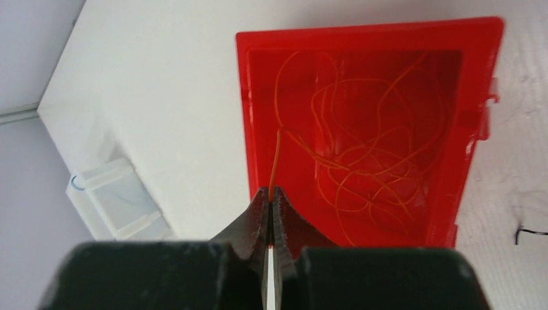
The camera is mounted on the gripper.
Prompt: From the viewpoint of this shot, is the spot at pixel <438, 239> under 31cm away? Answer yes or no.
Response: Yes.

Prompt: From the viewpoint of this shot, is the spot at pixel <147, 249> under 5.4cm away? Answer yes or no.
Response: Yes.

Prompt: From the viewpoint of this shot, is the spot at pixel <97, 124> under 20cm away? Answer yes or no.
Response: No.

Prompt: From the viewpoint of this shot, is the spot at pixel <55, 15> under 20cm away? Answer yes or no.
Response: No.

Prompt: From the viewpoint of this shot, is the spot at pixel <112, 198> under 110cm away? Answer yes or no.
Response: Yes.

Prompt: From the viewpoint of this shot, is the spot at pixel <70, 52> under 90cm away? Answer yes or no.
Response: Yes.

